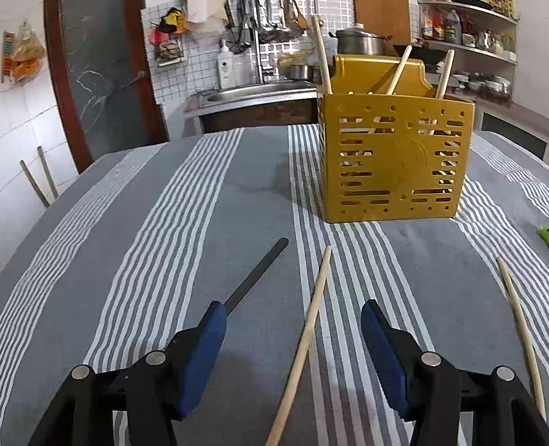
Q1. What distance is the black-handled utensil at column 257, row 273 from the camera at (millimetres)? Number only.
A1. 222

Q2. Range to the yellow perforated holder at column 394, row 156 (millimetres)? Number only.
A2. 227

Q3. Could you tell me how far apart the wooden chopstick at column 306, row 341 and point column 200, row 123 really are (millimetres)? Number only.
A3. 940

